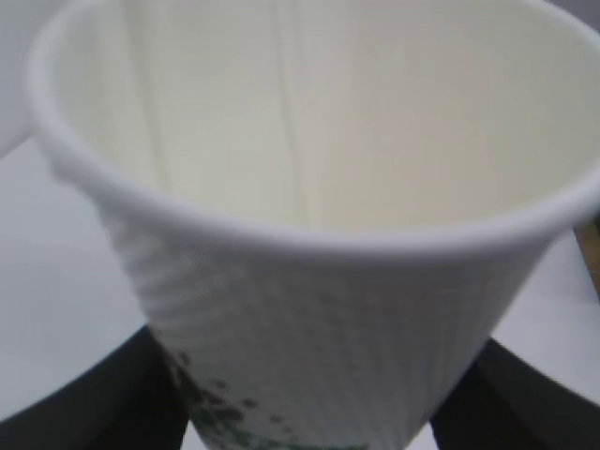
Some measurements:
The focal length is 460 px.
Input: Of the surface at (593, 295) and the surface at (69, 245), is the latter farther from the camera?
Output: yep
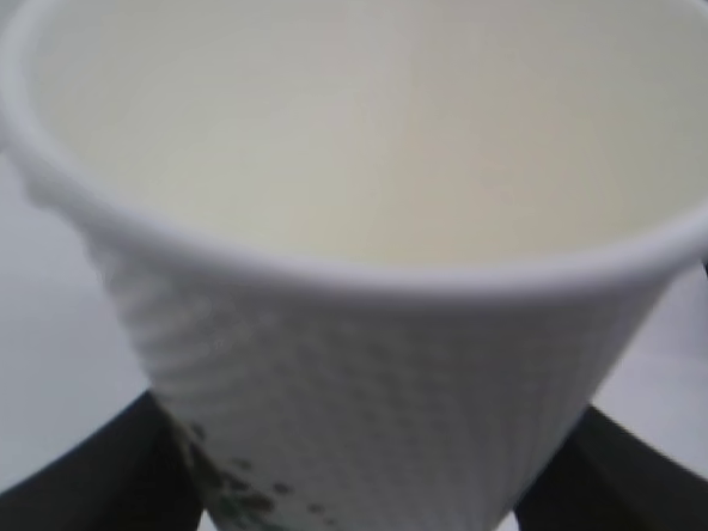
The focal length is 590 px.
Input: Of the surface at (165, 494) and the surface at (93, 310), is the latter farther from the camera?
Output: yep
